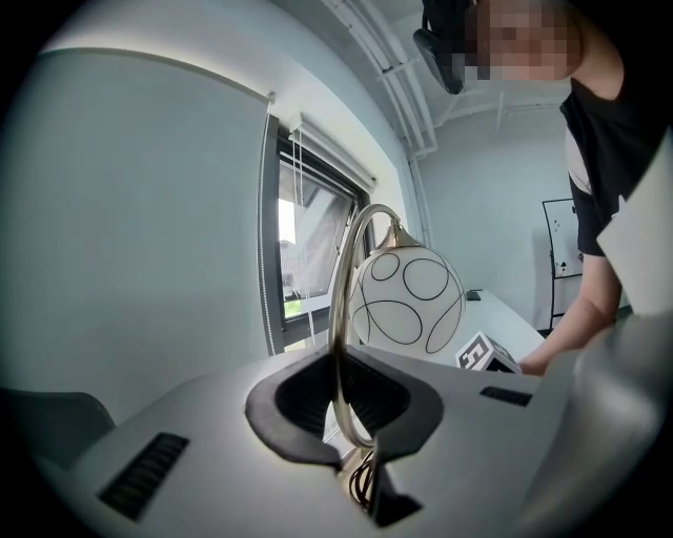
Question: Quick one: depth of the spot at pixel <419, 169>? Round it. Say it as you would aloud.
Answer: six feet

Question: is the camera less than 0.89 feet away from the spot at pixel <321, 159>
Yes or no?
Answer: no

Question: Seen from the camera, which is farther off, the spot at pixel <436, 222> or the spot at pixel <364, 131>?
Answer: the spot at pixel <436, 222>

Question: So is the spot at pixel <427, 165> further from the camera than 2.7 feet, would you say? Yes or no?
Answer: yes

